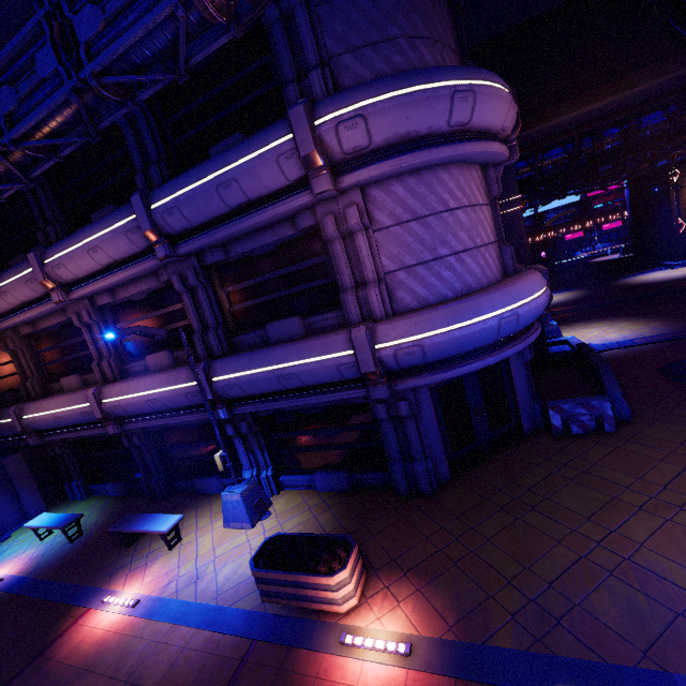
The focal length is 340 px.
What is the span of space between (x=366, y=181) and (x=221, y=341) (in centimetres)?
592

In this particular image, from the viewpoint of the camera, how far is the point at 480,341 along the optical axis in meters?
7.55

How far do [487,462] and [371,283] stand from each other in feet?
19.4

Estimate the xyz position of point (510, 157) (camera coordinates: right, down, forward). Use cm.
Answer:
(448, -497, 916)

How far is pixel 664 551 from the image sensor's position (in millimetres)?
5766

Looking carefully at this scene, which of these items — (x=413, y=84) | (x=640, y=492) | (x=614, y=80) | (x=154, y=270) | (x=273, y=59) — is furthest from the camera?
(x=614, y=80)

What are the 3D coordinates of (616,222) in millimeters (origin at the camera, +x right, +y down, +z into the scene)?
(41569, -18303, 52062)

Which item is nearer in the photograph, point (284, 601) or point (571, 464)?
point (284, 601)

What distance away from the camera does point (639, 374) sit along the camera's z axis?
38.8 feet

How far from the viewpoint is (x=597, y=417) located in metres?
9.35

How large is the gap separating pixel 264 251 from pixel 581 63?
42.1 feet

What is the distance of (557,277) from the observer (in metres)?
38.3

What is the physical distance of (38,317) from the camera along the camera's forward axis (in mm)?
13047

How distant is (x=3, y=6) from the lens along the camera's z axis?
22.0 ft

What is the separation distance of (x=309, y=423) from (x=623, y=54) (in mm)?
15863

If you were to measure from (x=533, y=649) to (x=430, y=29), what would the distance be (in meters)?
11.7

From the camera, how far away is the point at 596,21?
11.5 meters

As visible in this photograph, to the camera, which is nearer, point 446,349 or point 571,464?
point 446,349

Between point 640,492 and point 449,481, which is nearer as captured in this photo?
point 640,492

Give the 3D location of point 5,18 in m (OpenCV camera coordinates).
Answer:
(-6.81, -6.55, 6.93)

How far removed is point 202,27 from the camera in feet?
17.5

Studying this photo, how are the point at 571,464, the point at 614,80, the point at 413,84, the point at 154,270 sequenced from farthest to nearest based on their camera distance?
the point at 614,80 → the point at 154,270 → the point at 571,464 → the point at 413,84

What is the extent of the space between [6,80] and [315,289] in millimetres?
7066
